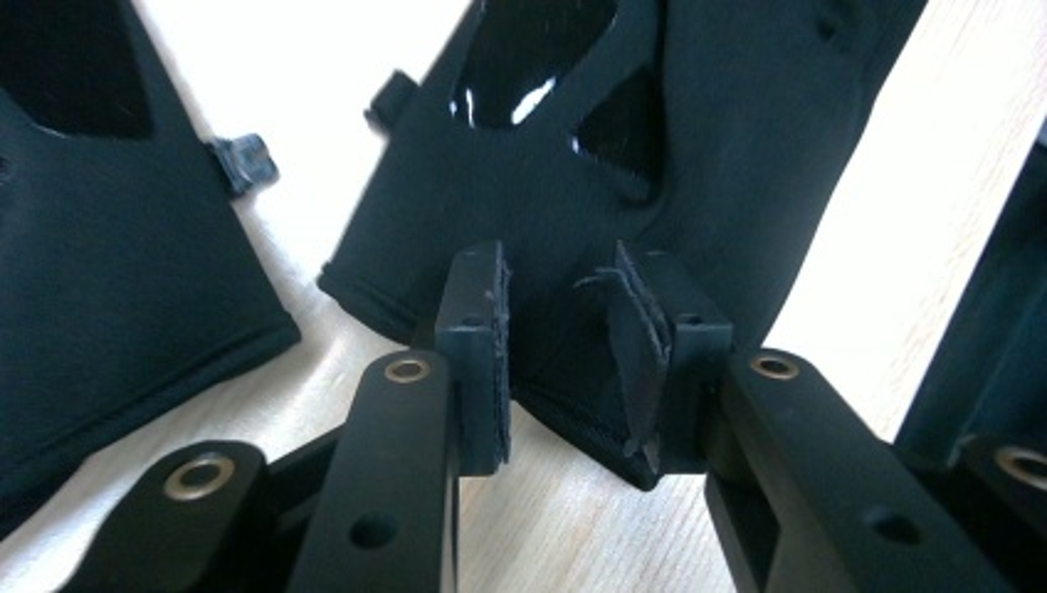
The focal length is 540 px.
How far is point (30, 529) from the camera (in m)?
0.106
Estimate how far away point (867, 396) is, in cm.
13.3
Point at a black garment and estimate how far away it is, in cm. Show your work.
Position in the image: (663, 137)
Opposite edges: (427, 78), (803, 254)
Span in pixels = sqrt((803 - 427)**2 + (254 - 78)**2) = 415 px
Real span ~ 9.4 cm
Distance from the camera = focal length * real span / span in pixels = 540 * 9.4 / 415 = 12.2 cm
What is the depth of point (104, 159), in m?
0.098
